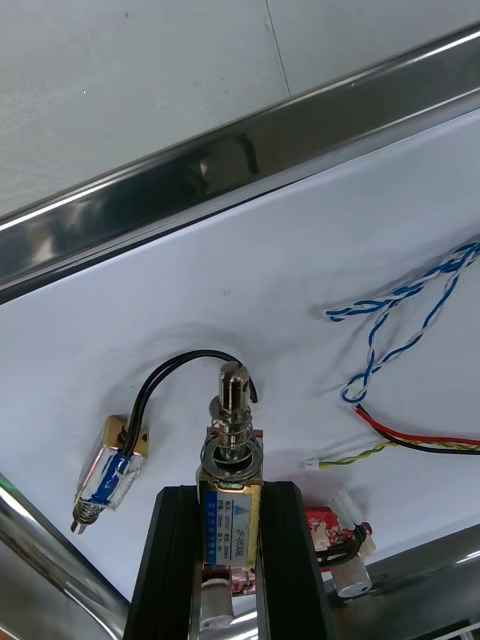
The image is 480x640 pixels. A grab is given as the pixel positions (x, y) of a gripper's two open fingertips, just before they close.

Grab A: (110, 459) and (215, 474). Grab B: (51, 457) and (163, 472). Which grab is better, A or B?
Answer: B

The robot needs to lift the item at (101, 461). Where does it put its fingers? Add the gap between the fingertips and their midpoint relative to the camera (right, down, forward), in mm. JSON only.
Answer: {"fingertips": [[57, 449], [162, 473]], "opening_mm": 39, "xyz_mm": [-42, 54, 140]}

